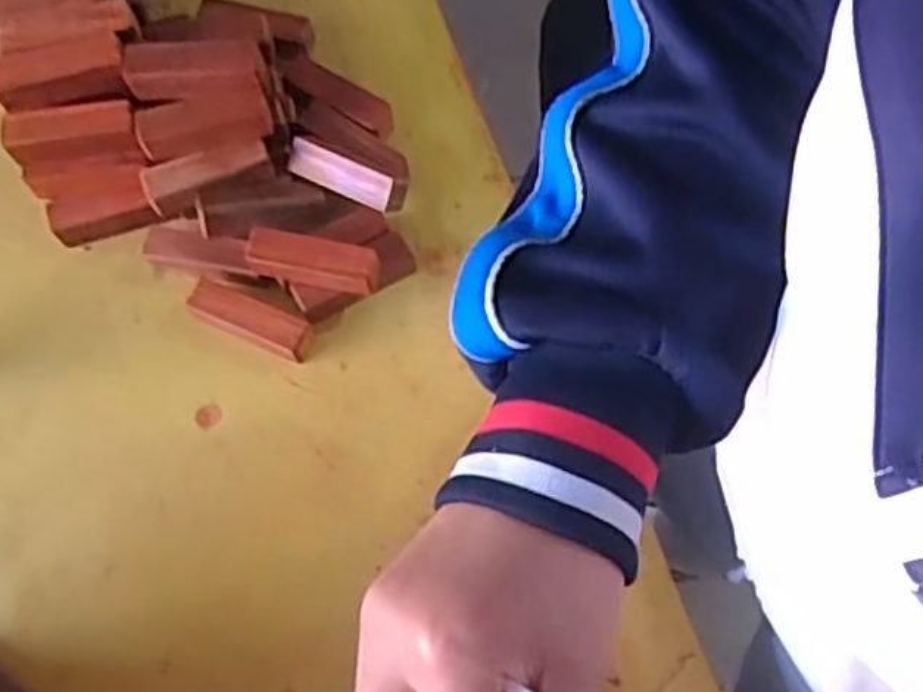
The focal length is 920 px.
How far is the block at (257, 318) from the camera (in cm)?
57.2
